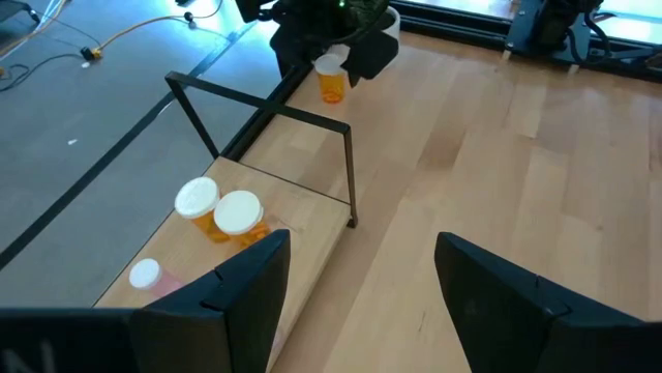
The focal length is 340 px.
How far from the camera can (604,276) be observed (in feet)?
1.219

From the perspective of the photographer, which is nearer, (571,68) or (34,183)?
(571,68)

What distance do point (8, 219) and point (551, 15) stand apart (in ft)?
7.002

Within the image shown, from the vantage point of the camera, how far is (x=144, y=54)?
2.171 m

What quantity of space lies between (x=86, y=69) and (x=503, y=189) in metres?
2.581

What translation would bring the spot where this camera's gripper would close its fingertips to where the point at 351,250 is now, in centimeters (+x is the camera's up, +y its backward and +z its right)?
(-5.5, -30.1, 1.1)

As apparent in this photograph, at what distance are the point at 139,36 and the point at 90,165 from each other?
1.131 meters

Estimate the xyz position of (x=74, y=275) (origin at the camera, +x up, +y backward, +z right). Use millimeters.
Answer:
(-344, -1340, -1048)

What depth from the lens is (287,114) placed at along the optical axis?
29.2 cm

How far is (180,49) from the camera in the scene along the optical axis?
85.72 inches

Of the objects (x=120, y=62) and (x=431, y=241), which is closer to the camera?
(x=431, y=241)

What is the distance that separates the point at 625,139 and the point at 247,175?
533 millimetres

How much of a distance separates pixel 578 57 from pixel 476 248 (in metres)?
0.620

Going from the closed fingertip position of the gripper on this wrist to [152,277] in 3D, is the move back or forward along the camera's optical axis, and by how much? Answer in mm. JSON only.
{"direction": "forward", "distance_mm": 186}

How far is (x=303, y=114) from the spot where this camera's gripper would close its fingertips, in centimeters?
20.0

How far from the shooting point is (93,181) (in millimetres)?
1605

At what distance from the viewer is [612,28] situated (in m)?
0.606

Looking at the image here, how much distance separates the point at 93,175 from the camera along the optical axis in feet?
5.332

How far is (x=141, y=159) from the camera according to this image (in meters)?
1.664

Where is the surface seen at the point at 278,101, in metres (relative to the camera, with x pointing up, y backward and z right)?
(0.146, -0.552, -0.091)

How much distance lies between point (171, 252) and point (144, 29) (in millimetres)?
2577

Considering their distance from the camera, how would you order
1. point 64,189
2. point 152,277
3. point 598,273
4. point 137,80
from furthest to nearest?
1. point 137,80
2. point 64,189
3. point 598,273
4. point 152,277

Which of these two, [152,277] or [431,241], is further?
[431,241]

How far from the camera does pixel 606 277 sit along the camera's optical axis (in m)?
0.371

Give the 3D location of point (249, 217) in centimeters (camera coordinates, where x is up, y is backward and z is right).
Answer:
(-2.6, -31.7, -8.0)

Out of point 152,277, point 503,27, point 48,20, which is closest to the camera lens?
point 152,277

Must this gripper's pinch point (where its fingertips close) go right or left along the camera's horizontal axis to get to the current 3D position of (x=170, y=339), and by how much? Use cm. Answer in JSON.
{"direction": "left", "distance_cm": 3.2}
